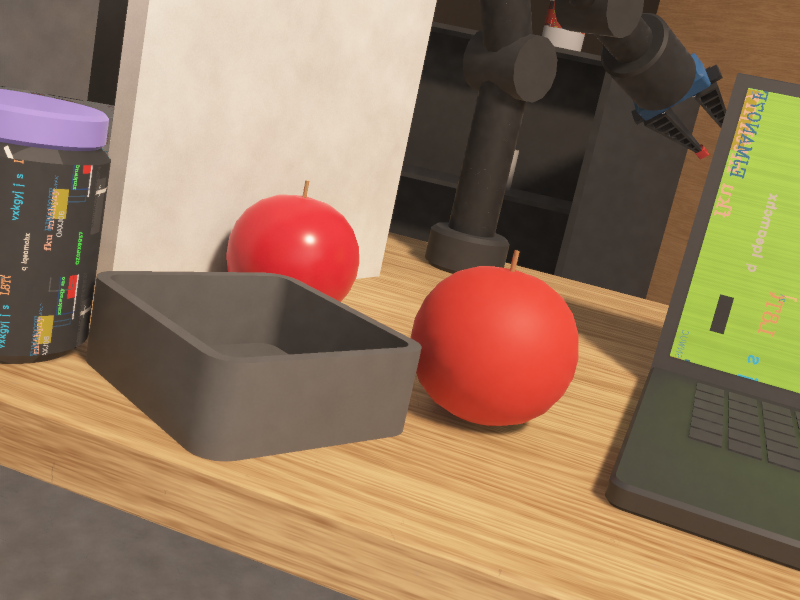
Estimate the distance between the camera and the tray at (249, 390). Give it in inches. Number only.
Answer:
13.4
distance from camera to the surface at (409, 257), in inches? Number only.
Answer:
32.1
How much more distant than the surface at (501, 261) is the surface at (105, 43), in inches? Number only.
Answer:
80.2
